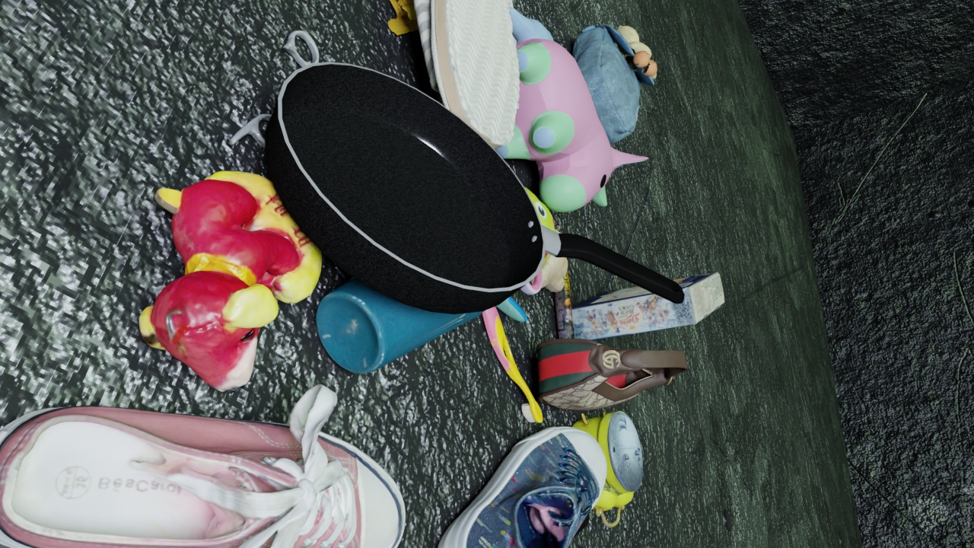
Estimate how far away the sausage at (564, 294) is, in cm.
77.1
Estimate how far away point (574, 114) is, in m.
0.680
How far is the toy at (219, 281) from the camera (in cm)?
39.0
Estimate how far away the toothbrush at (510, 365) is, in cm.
65.2
